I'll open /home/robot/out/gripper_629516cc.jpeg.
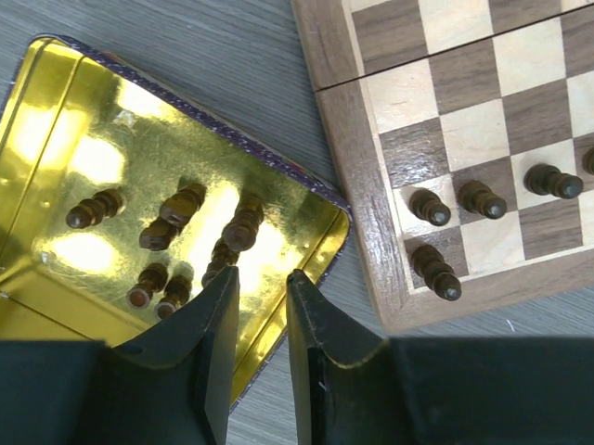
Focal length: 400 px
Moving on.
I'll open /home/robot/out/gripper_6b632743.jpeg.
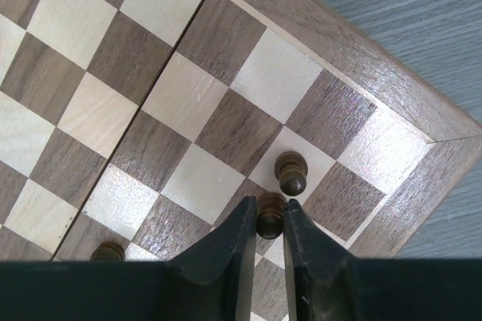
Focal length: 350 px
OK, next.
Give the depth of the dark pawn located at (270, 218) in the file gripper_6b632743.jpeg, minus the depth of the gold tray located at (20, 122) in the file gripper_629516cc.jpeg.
-5.4cm

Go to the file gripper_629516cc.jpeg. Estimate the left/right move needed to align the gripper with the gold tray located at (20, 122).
Left: 11.8cm

